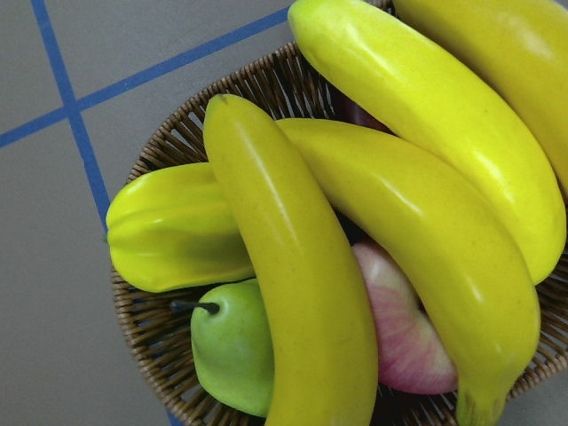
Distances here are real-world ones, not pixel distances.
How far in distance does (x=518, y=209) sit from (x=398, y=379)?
0.08 meters

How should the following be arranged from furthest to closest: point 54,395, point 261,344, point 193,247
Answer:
1. point 54,395
2. point 193,247
3. point 261,344

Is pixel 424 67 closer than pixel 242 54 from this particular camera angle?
Yes

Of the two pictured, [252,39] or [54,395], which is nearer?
[54,395]

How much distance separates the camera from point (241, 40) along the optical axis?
12.09 inches

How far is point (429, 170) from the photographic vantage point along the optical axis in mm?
155

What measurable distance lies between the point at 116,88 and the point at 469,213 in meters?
0.27

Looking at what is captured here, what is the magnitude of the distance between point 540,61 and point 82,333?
29.6cm

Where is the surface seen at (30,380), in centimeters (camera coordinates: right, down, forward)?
(-16.9, 11.2, 27.1)

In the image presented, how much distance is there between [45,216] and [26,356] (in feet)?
0.31

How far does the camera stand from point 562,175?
15.8 cm

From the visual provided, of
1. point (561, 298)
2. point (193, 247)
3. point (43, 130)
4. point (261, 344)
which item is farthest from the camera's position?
point (43, 130)

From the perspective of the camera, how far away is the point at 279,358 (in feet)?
0.51

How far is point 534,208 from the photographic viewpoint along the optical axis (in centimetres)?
15.3

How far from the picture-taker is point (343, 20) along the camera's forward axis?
0.584 ft

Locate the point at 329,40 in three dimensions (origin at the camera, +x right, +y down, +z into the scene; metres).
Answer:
(0.020, -0.076, 0.181)

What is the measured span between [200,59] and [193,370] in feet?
0.71

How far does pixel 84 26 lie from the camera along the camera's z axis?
1.049 feet

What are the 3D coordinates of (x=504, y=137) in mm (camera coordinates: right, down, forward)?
(85, -29, 158)

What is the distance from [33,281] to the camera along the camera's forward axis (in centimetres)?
28.3

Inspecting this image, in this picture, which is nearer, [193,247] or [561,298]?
[193,247]

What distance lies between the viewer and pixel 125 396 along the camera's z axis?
26.4cm

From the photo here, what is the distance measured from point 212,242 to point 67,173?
16.4cm
